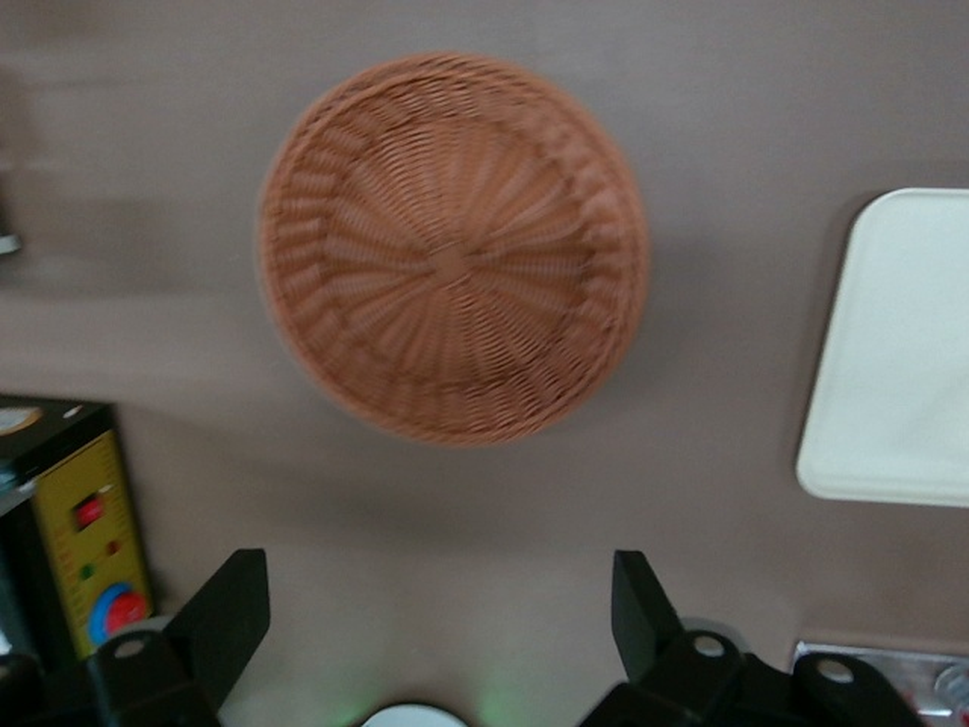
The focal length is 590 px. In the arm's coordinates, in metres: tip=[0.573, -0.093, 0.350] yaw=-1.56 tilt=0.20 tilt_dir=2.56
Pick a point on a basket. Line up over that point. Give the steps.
Basket: at (450, 250)
Where the gripper would land: (518, 298)
Gap right in the image ≈ -0.056 m
Gap up in the image ≈ 0.040 m
Image right, in the arm's axes = (cos(yaw), sin(yaw)) = (cos(-1.56), sin(-1.56)) = (0.011, -1.000)
Image up, in the arm's axes = (-sin(yaw), cos(yaw)) = (1.000, 0.011)
Move = gap right · image right + gap up · image up = -0.056 · (0.011, -1.000) + 0.040 · (1.000, 0.011) = (0.039, 0.056) m
Goal = tip + move = (0.573, -0.093) + (0.039, 0.056) = (0.612, -0.037) m
Length of the move = √(0.039² + 0.056²) = 0.068 m
Lined up before moving (within 0.02 m)? 0.068 ≥ 0.02, so no
